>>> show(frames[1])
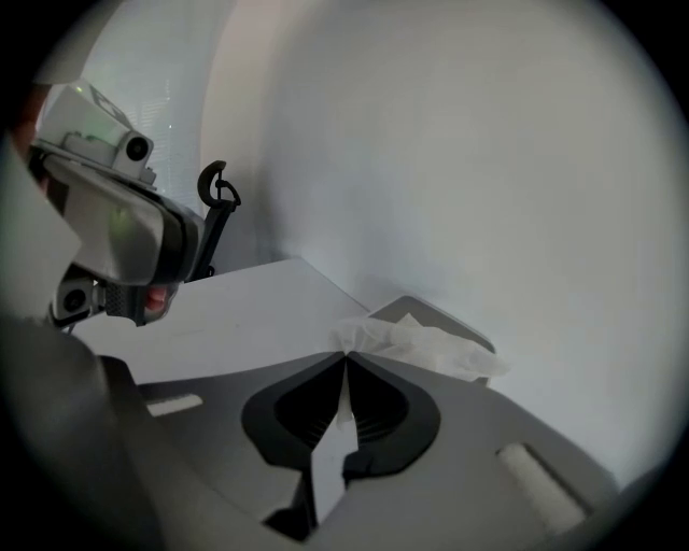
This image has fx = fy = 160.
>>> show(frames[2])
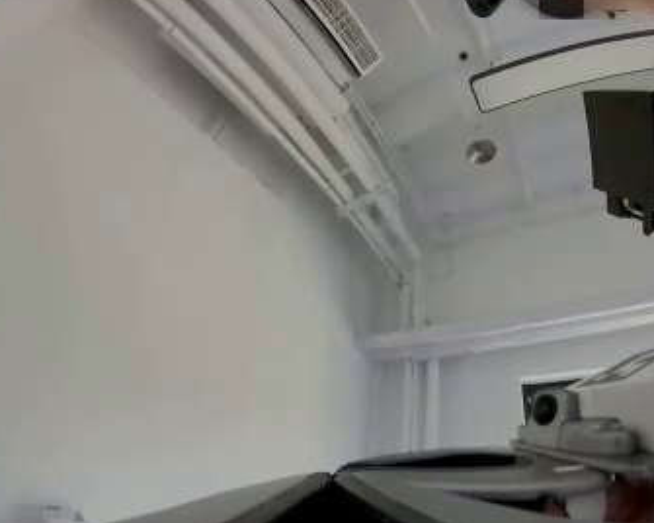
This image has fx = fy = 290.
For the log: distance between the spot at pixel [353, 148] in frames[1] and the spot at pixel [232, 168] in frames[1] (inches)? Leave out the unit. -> 36.6
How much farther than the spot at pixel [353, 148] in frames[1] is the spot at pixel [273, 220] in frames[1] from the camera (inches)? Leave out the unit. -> 13.7
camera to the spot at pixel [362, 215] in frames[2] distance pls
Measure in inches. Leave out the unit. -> 87.1
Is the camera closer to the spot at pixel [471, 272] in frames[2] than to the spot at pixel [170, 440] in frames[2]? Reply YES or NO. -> NO.
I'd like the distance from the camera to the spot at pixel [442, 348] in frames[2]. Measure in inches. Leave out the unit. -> 81.4
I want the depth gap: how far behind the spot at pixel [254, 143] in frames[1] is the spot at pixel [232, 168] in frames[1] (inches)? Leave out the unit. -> 4.2
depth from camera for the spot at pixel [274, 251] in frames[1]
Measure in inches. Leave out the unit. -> 25.4
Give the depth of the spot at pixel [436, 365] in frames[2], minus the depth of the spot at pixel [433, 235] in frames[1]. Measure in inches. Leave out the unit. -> 78.8
